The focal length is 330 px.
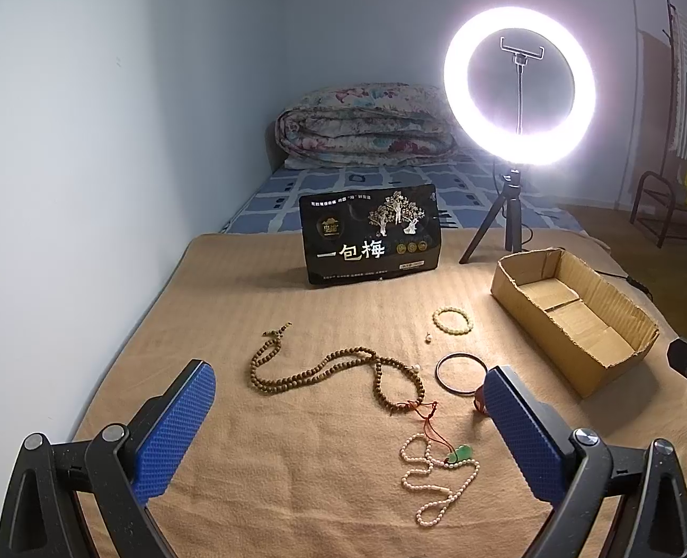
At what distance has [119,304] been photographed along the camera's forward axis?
0.450 metres

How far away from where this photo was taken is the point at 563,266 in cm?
50.5

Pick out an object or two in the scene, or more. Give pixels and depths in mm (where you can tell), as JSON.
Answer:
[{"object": "tan blanket", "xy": [292, 468], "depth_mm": 295}, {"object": "black snack bag", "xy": [371, 235], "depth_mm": 539}, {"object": "lit ring light", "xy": [520, 87]}, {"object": "long brown bead necklace", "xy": [323, 370]}, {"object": "white pearl necklace", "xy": [431, 484]}, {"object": "pale bead bracelet", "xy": [452, 319]}]

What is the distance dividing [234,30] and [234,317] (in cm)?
88.2

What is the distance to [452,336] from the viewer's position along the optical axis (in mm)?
442

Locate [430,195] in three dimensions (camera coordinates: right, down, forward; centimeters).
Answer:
(15.1, -14.4, 53.9)

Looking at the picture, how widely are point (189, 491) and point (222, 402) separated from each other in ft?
0.411

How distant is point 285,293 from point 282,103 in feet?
3.769

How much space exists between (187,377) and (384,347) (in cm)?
36.1

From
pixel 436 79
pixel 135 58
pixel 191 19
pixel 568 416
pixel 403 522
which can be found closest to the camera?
pixel 403 522

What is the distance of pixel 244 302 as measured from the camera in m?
0.529

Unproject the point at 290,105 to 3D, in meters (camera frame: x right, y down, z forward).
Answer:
(-0.201, -0.651, 1.097)

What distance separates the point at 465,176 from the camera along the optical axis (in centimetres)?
111.6

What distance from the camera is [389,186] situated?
1.015 meters

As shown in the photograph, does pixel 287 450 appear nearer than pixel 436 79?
Yes

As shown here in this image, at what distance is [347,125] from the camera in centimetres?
114.3

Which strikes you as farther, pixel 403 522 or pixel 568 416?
pixel 568 416

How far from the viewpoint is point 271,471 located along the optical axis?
291 millimetres
